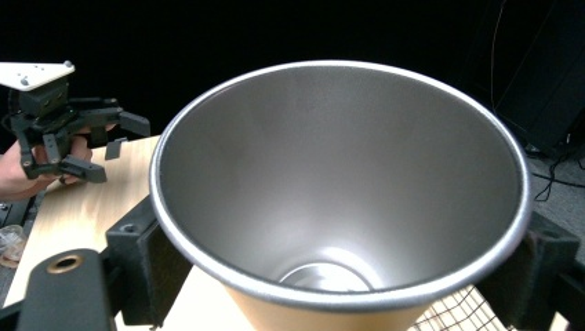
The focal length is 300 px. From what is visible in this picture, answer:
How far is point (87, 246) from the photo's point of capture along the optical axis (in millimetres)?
364

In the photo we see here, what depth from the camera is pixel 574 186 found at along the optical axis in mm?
1279

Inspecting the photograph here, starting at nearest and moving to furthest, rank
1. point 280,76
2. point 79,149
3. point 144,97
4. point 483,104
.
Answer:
1. point 280,76
2. point 79,149
3. point 144,97
4. point 483,104

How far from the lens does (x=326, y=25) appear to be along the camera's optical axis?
1003 mm

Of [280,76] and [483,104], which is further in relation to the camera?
[483,104]

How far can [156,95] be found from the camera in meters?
0.891

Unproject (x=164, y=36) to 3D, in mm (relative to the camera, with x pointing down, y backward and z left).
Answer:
(-347, -803, 343)

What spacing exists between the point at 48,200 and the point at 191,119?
0.466 m

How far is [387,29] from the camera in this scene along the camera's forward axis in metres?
1.116

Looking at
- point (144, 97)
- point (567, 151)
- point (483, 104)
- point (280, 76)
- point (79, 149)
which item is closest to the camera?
point (280, 76)

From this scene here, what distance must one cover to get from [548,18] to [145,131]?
4.964 feet

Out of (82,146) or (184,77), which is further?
(184,77)

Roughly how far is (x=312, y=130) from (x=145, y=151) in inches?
18.06

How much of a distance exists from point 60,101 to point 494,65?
158.7 cm

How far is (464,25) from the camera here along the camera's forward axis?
125.4cm

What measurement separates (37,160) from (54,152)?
0.108 feet

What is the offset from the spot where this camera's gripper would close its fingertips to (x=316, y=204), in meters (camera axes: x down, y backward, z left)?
(0.010, -0.011, -0.001)

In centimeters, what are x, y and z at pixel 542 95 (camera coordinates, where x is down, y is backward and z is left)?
(-29.9, -127.5, -107.4)

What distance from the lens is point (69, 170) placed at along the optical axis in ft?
1.035

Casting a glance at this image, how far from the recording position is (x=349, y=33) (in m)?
1.064

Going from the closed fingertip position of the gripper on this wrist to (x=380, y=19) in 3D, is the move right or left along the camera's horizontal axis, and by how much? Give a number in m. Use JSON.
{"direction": "right", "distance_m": 0.309}

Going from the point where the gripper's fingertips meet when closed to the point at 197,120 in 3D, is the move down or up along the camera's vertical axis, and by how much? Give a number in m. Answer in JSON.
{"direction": "up", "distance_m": 0.019}

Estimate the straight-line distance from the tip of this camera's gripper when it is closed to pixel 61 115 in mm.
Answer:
378

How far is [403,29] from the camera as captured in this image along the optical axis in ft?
3.763

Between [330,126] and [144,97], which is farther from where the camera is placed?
[144,97]

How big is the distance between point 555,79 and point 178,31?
144.0 centimetres

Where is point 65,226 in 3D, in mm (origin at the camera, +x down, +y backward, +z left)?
(79, -384, 293)
